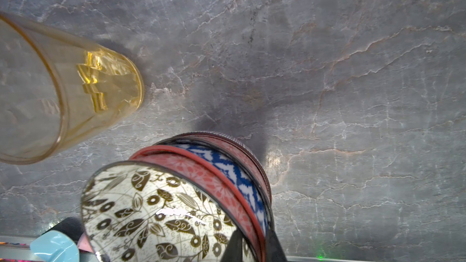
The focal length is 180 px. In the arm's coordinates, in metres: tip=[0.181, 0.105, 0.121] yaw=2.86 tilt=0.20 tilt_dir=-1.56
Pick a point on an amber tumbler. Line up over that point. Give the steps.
Amber tumbler: at (66, 86)
Where the gripper would land: (251, 240)
Gap right in the image ≈ -0.106 m
Gap up in the image ≈ 0.072 m
Image right, in the arm's axes = (cos(yaw), sin(yaw)) = (cos(2.86), sin(2.86)) = (-0.961, 0.278)
Image up, in the arm's axes = (-sin(yaw), cos(yaw)) = (-0.278, -0.961)
Move = gap right × image right + gap up × image up = -0.106 × (-0.961, 0.278) + 0.072 × (-0.278, -0.961) = (0.082, -0.099) m
New position = tip + move = (0.181, 0.105) + (0.082, -0.099) = (0.263, 0.006) m
Distance to move = √(0.082² + (-0.099)²) = 0.129 m
Lined up already (within 0.02 m)? 0.129 ≥ 0.02, so no
